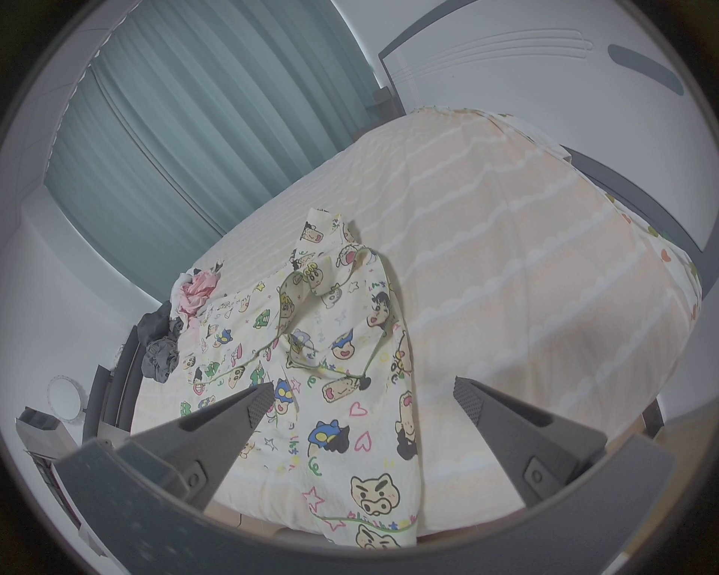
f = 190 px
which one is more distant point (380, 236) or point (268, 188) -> point (268, 188)
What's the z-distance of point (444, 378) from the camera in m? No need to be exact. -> 0.17
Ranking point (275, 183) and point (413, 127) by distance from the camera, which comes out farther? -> point (275, 183)
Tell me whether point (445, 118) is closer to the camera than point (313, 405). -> No
